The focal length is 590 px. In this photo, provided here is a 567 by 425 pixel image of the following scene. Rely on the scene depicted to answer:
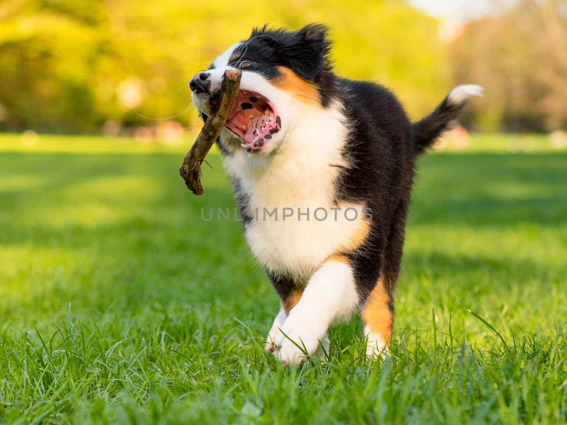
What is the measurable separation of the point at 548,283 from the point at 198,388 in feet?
9.55

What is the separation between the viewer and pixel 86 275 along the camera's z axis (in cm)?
465

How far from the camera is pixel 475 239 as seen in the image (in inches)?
245

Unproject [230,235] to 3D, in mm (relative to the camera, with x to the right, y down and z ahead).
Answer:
(-609, 271, 6830)

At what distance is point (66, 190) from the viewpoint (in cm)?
1044

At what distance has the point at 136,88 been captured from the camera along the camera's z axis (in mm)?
33683

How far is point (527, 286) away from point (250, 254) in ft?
6.97

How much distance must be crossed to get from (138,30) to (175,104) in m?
4.54

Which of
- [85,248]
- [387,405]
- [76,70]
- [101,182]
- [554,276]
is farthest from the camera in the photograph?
[76,70]

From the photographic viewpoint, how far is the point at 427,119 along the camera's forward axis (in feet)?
12.3

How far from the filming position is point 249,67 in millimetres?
2557

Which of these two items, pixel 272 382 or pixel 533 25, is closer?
pixel 272 382

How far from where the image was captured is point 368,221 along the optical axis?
8.70 ft

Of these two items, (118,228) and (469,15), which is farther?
(469,15)

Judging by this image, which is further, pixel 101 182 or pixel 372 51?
pixel 372 51

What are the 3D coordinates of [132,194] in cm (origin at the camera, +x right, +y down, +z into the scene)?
(-254, -30, 991)

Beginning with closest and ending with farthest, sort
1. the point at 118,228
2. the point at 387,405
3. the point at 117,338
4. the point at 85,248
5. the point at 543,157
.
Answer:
the point at 387,405 < the point at 117,338 < the point at 85,248 < the point at 118,228 < the point at 543,157

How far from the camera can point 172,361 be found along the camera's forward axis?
8.31 ft

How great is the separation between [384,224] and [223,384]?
1.11 m

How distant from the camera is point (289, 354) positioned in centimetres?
221

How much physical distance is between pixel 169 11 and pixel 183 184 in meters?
20.0

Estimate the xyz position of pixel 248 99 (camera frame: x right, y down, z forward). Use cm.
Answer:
(-15, -49, 257)

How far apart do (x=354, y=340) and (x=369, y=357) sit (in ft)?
0.95
